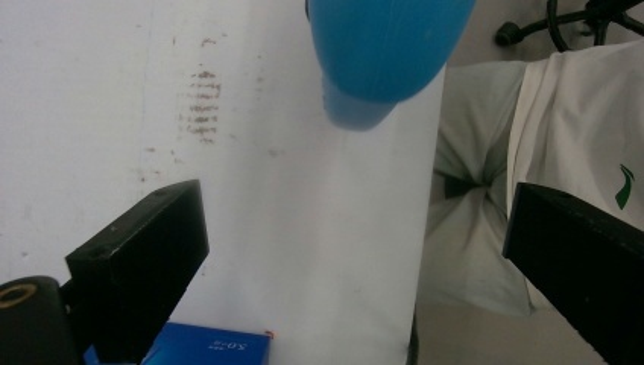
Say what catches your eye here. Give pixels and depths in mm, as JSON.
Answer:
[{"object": "bottle", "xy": [380, 52], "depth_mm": 97}]

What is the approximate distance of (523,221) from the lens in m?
0.086

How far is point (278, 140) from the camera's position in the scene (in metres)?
0.335

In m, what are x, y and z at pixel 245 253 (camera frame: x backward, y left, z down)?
(-0.338, 0.079, 0.072)

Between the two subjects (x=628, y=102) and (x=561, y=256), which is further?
(x=628, y=102)

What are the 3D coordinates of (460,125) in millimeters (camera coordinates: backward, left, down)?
(-461, -194, -80)

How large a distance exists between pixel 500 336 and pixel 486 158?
770 mm

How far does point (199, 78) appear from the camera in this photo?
1.092 ft

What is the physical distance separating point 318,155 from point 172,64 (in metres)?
0.174

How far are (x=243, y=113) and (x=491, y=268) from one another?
0.383m

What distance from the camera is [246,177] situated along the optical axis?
1.102 ft

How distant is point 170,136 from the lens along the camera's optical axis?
335 millimetres

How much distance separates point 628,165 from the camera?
34.9cm

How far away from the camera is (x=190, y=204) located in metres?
0.087

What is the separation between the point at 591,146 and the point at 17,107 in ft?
2.068

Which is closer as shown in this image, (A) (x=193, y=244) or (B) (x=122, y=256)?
(B) (x=122, y=256)

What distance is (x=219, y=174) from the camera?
0.336 m

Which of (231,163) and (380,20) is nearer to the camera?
(380,20)
